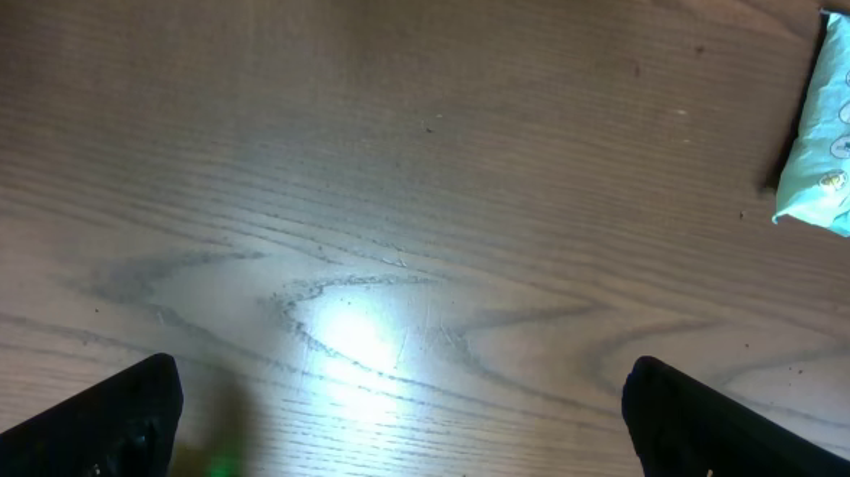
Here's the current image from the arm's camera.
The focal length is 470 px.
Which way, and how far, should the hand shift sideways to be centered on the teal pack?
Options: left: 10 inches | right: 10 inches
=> right: 10 inches
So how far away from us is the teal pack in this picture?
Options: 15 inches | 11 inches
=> 11 inches
